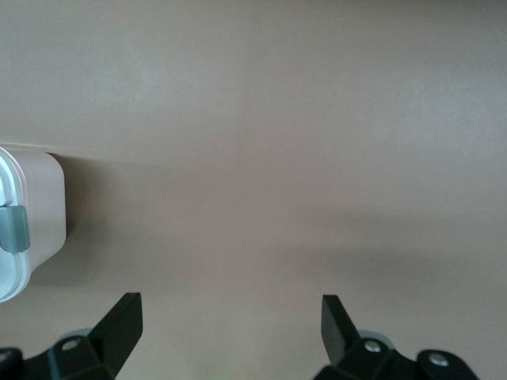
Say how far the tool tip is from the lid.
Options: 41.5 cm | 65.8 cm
41.5 cm
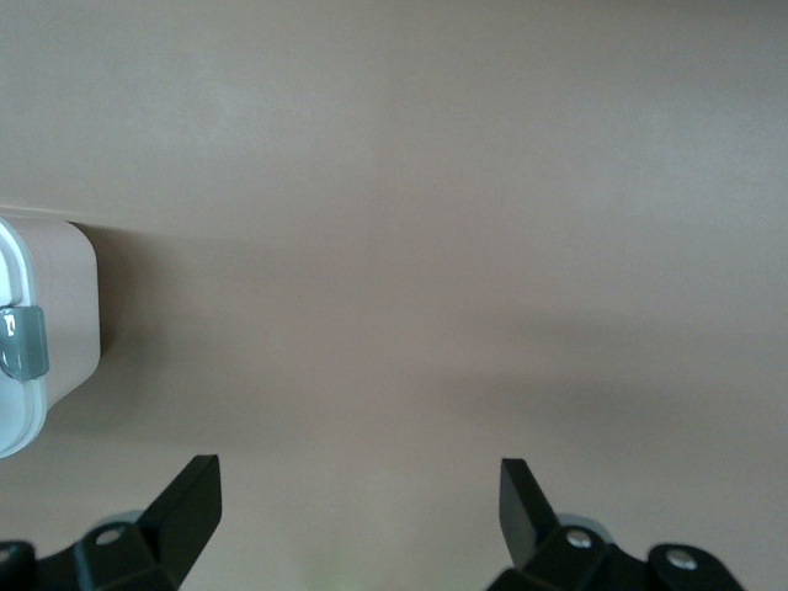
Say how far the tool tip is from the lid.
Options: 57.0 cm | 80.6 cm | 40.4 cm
40.4 cm
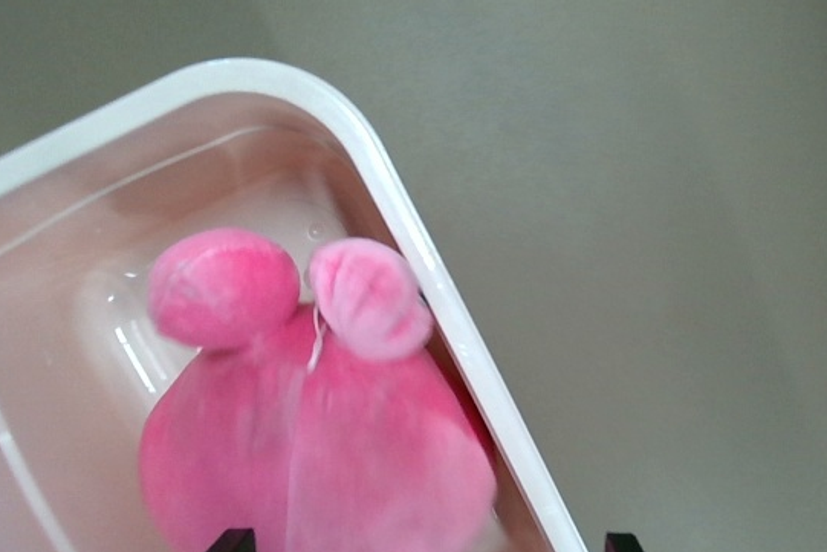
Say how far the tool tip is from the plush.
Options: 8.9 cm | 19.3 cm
8.9 cm
